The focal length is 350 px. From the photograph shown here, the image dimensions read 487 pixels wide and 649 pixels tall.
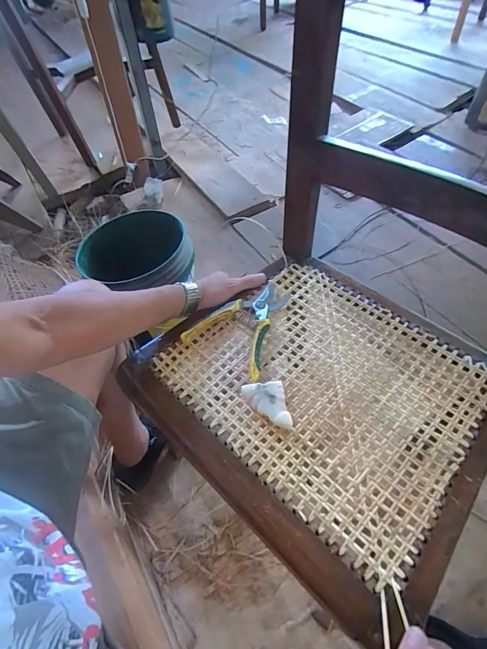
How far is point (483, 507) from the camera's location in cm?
78.4

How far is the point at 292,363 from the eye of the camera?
531 mm

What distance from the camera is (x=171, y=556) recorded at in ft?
2.49

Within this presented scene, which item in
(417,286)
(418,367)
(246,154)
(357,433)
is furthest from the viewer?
(246,154)

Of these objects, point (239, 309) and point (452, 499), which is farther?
point (239, 309)

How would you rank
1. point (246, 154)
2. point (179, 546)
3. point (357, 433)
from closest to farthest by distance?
point (357, 433)
point (179, 546)
point (246, 154)

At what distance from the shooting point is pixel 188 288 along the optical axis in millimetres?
560

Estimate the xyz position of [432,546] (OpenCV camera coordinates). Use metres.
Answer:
(0.212, 0.249, 0.393)

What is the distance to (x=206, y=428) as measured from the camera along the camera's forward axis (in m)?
0.48

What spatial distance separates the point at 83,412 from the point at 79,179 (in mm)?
1560

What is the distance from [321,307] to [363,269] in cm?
72.4

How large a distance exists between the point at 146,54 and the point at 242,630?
79.61 inches

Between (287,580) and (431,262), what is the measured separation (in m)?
1.06

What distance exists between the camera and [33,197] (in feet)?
5.44

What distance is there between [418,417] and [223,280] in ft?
1.18

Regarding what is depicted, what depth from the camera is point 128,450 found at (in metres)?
0.72

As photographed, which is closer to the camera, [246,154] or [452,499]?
[452,499]

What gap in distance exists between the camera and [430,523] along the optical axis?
405mm

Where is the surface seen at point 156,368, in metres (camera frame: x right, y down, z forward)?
(-0.133, 0.068, 0.538)

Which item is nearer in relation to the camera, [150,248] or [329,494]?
[329,494]

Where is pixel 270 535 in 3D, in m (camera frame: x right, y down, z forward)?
(0.031, 0.246, 0.407)

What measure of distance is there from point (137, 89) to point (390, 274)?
1.55m

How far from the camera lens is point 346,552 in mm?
393
